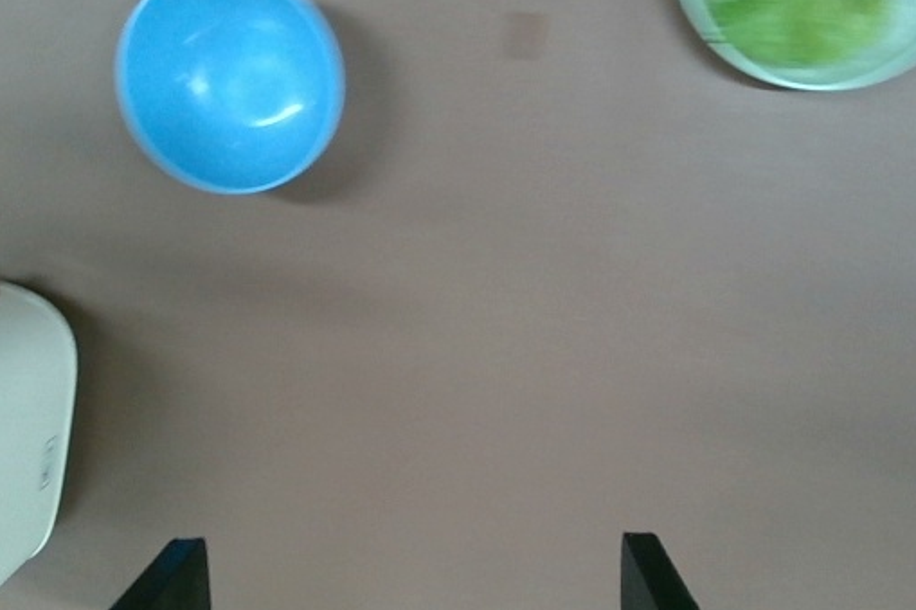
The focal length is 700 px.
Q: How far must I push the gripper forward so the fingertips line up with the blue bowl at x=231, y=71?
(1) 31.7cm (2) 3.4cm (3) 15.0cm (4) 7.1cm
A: 1
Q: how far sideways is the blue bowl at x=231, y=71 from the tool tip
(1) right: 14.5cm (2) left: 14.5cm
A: 2
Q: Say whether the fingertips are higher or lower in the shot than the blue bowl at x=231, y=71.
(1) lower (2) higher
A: 1
